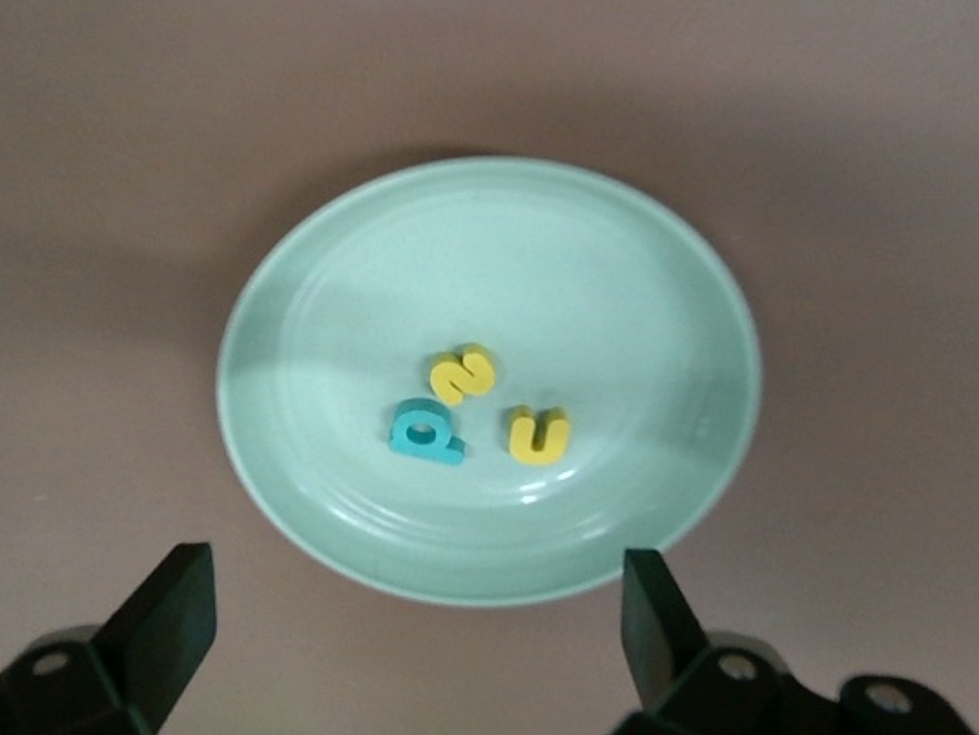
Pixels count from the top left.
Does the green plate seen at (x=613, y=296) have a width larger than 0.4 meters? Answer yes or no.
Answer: No
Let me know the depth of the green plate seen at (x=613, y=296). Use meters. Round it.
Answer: 0.26 meters
